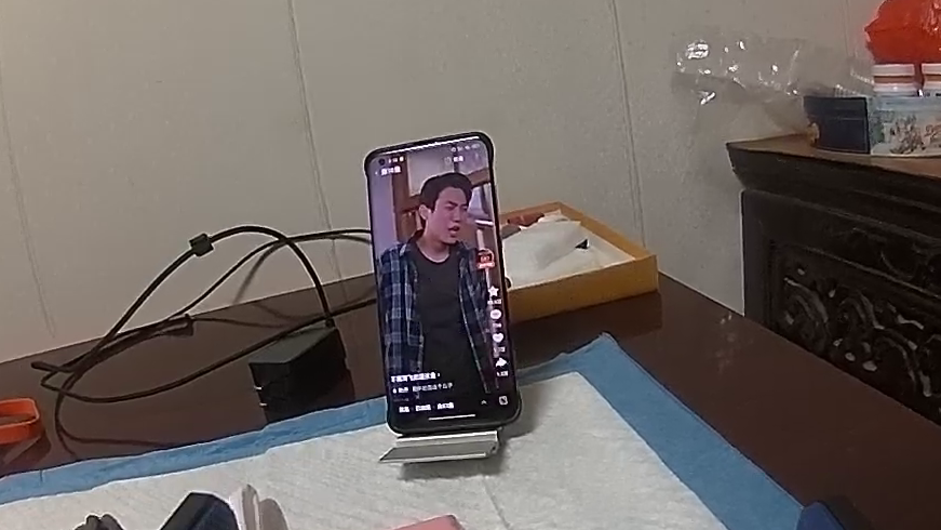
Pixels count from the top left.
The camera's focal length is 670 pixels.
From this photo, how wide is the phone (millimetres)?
71 millimetres
